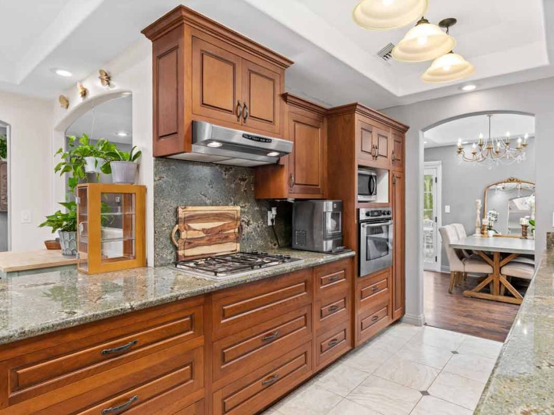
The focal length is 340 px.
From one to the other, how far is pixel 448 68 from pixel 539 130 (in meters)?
1.29

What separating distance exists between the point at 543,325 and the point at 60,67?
3.34 m

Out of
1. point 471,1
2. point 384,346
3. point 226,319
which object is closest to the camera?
point 226,319

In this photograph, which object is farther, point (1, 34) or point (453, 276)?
point (453, 276)

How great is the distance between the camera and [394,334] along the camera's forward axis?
3345 millimetres

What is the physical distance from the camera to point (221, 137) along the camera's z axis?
192 cm

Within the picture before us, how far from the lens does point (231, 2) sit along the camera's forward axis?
1.86 m

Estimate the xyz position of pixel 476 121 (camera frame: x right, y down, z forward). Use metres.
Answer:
(3.11, -1.35, 5.23)

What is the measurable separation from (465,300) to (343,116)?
3212 millimetres

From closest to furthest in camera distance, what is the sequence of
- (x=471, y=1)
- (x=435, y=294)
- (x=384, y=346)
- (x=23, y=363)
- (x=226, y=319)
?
(x=23, y=363), (x=226, y=319), (x=471, y=1), (x=384, y=346), (x=435, y=294)

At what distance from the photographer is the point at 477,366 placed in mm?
2685

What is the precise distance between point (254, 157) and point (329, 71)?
105cm

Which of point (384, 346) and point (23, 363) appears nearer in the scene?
point (23, 363)

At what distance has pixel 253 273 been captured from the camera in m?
1.95

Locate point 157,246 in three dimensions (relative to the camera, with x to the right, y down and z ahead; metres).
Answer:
(-0.76, 0.25, 2.19)

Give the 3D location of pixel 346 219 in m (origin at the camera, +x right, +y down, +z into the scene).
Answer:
(0.60, 0.10, 2.93)

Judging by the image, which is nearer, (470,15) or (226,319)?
(226,319)

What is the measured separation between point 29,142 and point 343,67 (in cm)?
315

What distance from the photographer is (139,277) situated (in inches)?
74.9

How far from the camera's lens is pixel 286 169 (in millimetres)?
2653

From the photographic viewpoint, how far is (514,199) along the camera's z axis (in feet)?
19.2

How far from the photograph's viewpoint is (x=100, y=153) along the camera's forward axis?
2.27 meters

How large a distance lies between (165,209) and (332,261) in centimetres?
127
